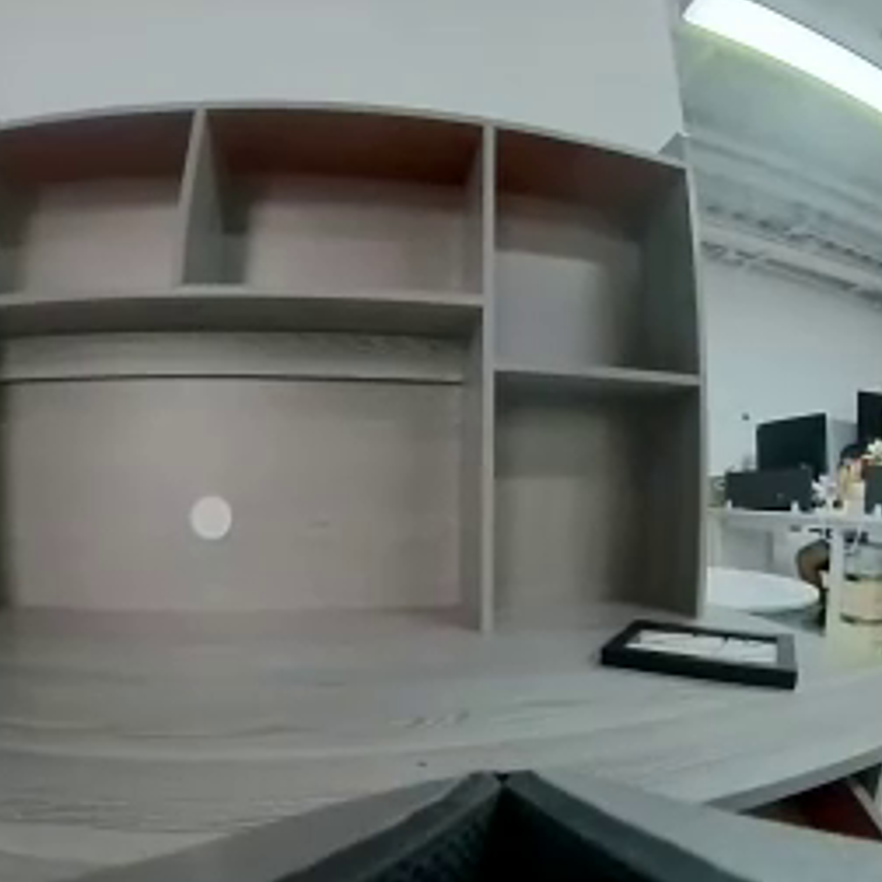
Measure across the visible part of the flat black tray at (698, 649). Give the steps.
True size ≈ 15.5 cm
Edges: (608, 641), (796, 664)
Size in the image = √((796 − 608)² + (664 − 641)²) = 189 px
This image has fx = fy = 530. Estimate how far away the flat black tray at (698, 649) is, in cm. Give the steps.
Depth = focal length × true size / size in the image = 530 × 15.5 / 189 = 43.5 cm
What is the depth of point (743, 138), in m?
2.40
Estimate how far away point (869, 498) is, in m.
2.34
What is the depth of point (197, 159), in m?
0.44
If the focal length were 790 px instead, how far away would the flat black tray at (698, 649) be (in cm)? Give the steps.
Depth = focal length × true size / size in the image = 790 × 15.5 / 189 = 64.8 cm
